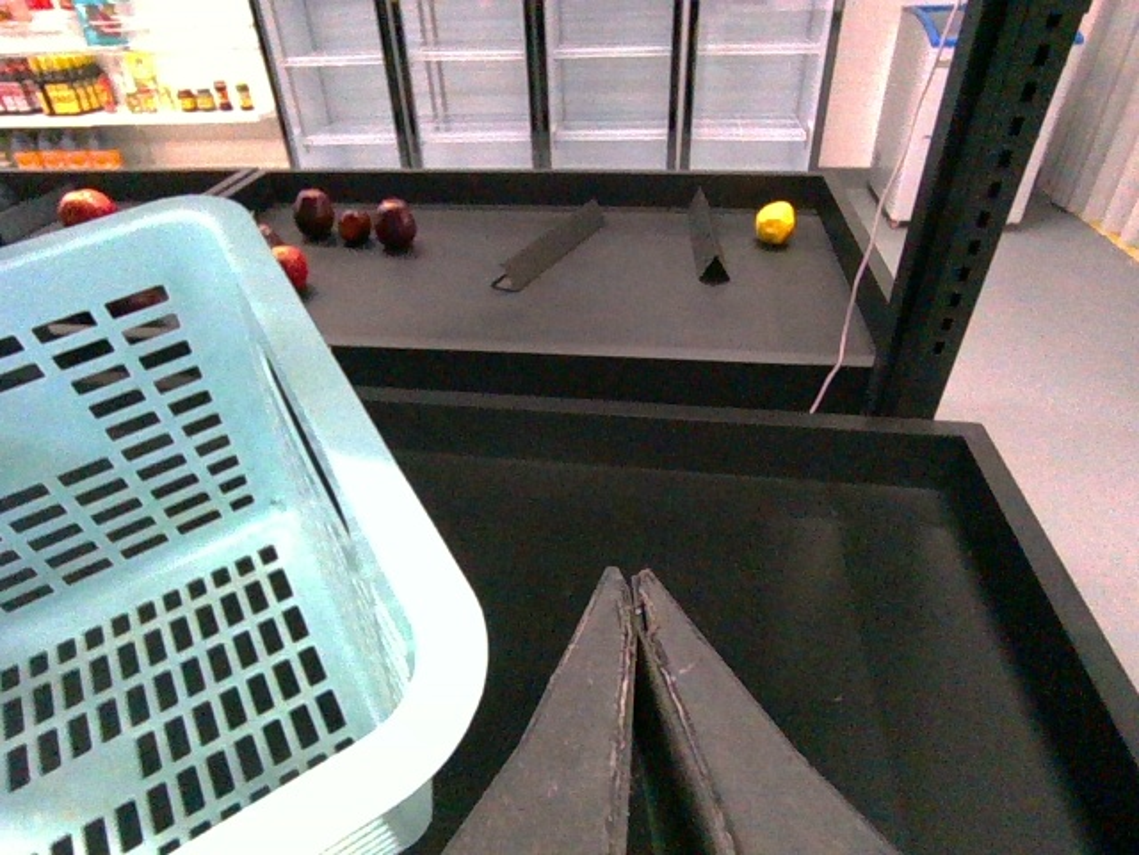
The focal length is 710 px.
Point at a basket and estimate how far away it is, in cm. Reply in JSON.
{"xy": [242, 633], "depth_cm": 38.3}
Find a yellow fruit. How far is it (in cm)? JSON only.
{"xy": [776, 218], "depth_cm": 123.7}
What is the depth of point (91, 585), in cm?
37.7
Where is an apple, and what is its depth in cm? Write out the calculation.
Location: (80, 205)
Edge pixels: (58, 212), (107, 197)
Size in the image = sqrt((107 - 58)^2 + (212 - 197)^2) = 51 px
Real size: about 9.5 cm
Depth = focal length * real size / size in the image = 710 * 9.5 / 51 = 132.3 cm
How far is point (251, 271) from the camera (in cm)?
25.9
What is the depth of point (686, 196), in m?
1.417
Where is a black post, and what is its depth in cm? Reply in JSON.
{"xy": [1015, 43], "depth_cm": 52.7}
